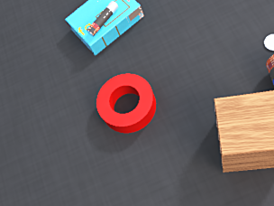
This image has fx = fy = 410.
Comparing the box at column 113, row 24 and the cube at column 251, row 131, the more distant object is the box.
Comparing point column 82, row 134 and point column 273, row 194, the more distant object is point column 82, row 134.
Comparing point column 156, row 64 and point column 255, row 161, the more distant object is point column 156, row 64.
